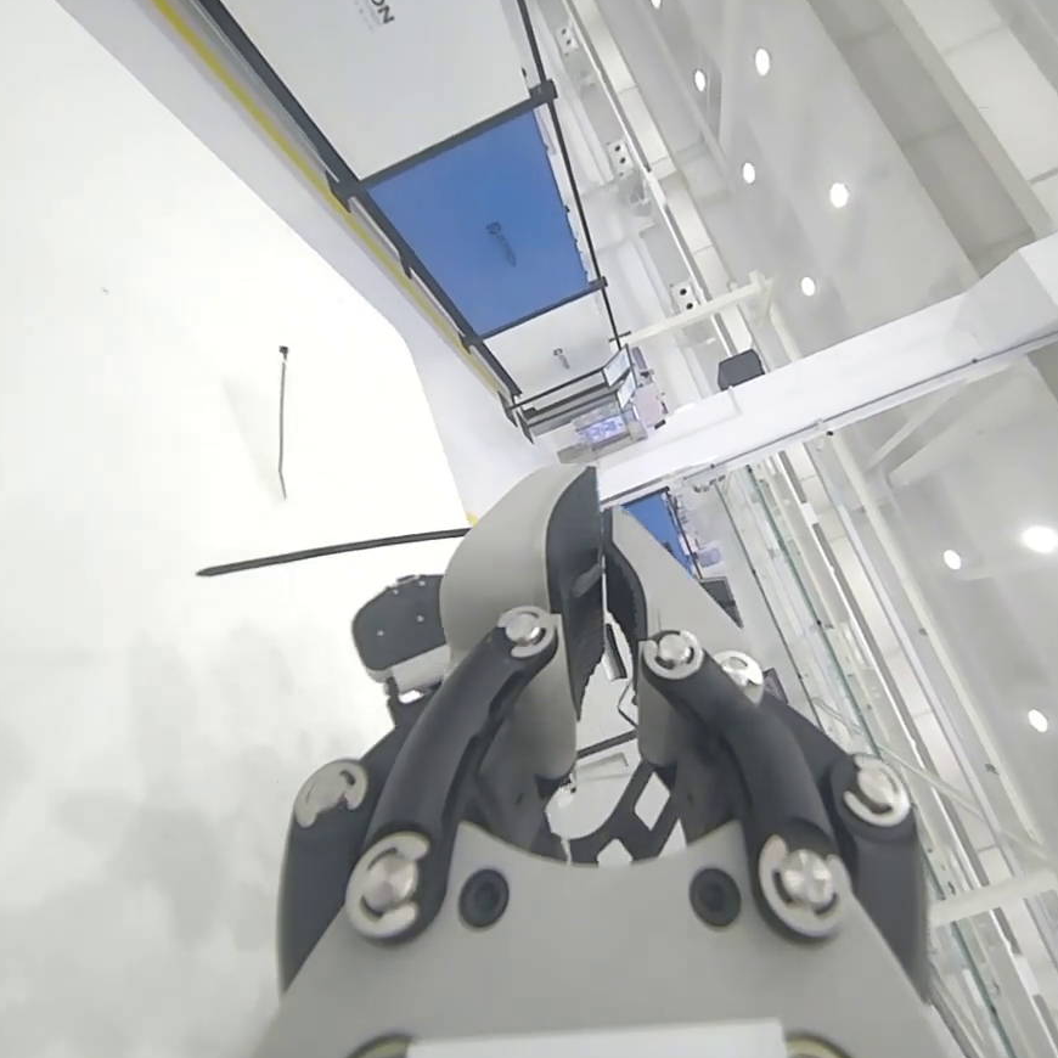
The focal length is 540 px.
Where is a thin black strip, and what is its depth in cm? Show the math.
Position in the image: (541, 95)
Edge pixels: (365, 189), (553, 88)
Size in pixels = √((553 - 365)² + (189 - 88)²) = 213 px
Physical size ≈ 82.1 cm
Depth = focal length × physical size / size in pixels = 540 × 82.1 / 213 = 208.1 cm
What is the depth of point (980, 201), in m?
3.06
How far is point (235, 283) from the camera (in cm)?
40.4
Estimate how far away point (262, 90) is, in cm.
178.5
